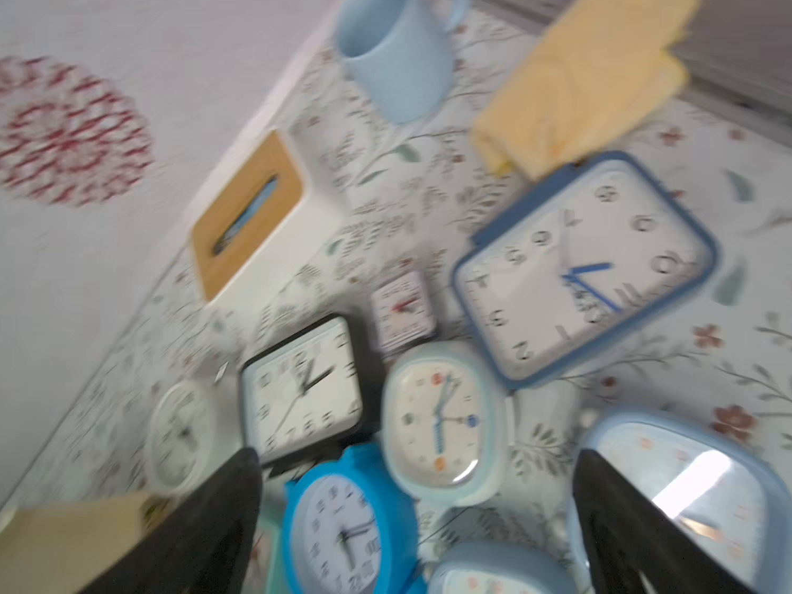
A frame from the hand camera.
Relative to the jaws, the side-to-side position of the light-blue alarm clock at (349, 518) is 6 centimetres to the left.
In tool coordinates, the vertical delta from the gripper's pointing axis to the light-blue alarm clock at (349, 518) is 20 centimetres down.
